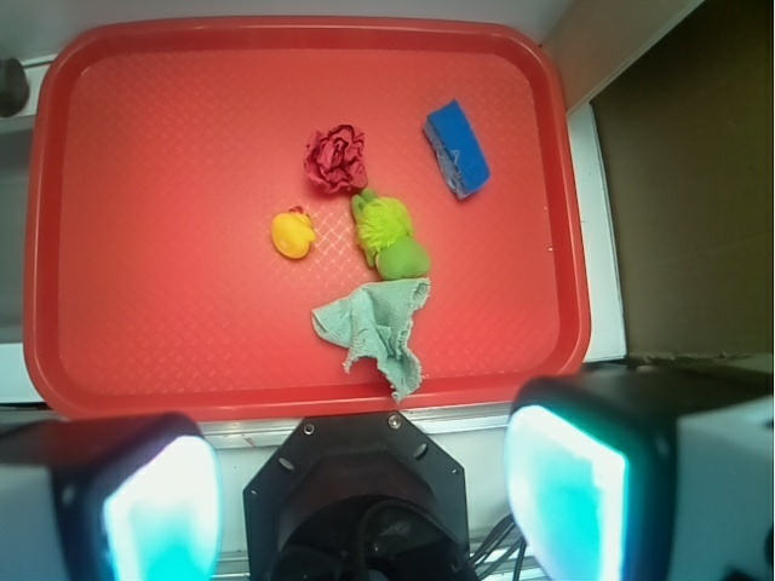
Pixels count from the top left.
Operator: Someone wants to drag the red tray @ (156, 182) to the blue cloth @ (373, 324). Do they drag it right or left in the picture?
Robot: Right.
Operator: Going from the bright blue sponge @ (457, 149) to the blue cloth @ (373, 324), what are the camera-frame left/right, up/down and forward/back distances?
Robot: Left by 6.2 centimetres; down by 12.8 centimetres; back by 2.4 centimetres.
Operator: Horizontally in the photo, is the path from the red tray @ (156, 182) to the dark red fabric ball @ (334, 156) to the right or to the left?
Robot: Right.
Operator: I need the red tray @ (156, 182) at the yellow toy @ (292, 233). Do I move it left or right in the picture?
Robot: Right.
Operator: Hey, quick question: would the bright blue sponge @ (457, 149) be narrow enough for the gripper if the fingers open to 1 centimetre?
Robot: Nope.
Operator: Is the measured width of the dark red fabric ball @ (334, 156) above 2 centimetres?
Robot: Yep.
Operator: How should the red tray @ (156, 182) be displaced, using the camera's left/right, up/down and forward/back directions, so that it sits where the green plush toy @ (389, 233) is?
Robot: Right by 17.0 centimetres; down by 4.1 centimetres; back by 1.2 centimetres.
